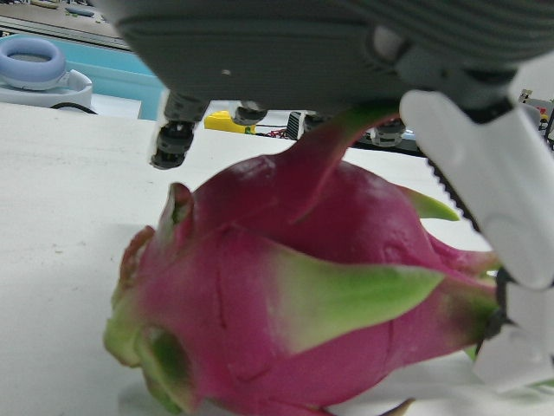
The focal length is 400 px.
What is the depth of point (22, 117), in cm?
41.9
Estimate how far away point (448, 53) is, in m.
0.07
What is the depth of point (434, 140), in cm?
8.3
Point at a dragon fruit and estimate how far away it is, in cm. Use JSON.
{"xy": [291, 281], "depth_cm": 11.3}
